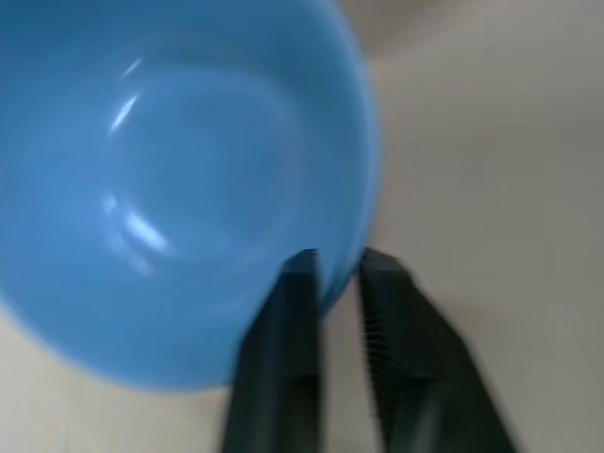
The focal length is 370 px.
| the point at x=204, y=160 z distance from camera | 136 millimeters |
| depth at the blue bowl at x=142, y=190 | 143 millimeters |
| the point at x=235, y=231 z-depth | 136 millimeters |
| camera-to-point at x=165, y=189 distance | 141 millimeters |
